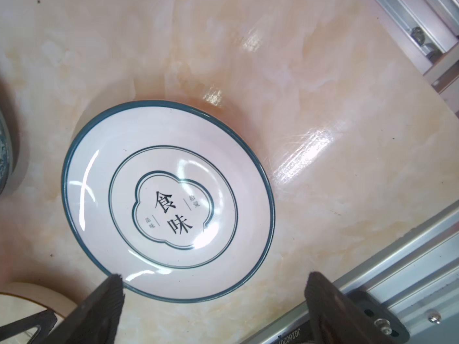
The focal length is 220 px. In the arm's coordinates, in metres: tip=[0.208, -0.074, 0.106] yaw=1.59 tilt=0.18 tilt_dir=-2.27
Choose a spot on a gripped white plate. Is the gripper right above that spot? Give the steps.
Gripped white plate: at (166, 190)
Spot straight below the gripper: (226, 185)
Error right in the image ≈ -0.052 m
Error up in the image ≈ -0.008 m
Image right, in the arm's axes = (cos(yaw), sin(yaw)) = (cos(1.59), sin(1.59)) = (-0.019, 1.000)
Image up, in the arm's axes = (-sin(yaw), cos(yaw)) = (-1.000, -0.019)
Move = error right × image right + error up × image up = -0.052 × (-0.019, 1.000) + (-0.008) × (-1.000, -0.019) = (0.009, -0.052) m
New position = tip + move = (0.208, -0.074) + (0.009, -0.052) = (0.217, -0.126) m
Length of the move = √(0.009² + (-0.052)²) = 0.053 m
Lined up (within 0.02 m)? 0.053 ≥ 0.02, so no
